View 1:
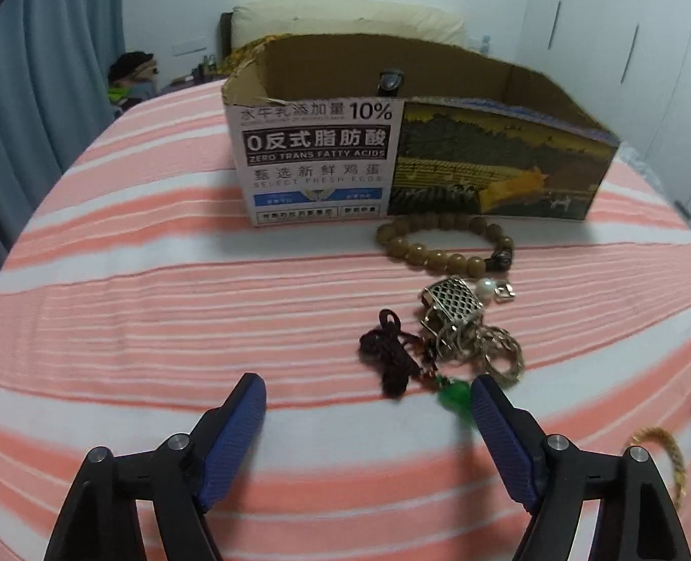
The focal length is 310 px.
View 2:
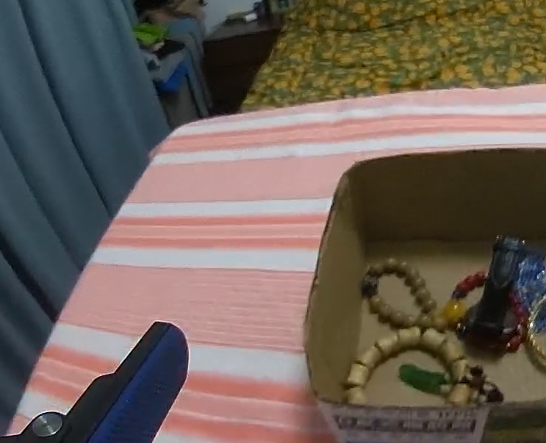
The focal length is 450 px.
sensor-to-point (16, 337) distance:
1.294 m
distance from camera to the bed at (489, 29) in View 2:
1.522 m
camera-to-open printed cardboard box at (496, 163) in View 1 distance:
0.168 m
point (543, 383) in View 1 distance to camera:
0.124 m
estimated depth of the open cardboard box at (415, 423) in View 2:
0.212 m
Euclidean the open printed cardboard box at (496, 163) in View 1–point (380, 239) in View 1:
0.089 m
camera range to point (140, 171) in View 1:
0.245 m
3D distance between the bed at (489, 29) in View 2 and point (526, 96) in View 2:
1.243 m
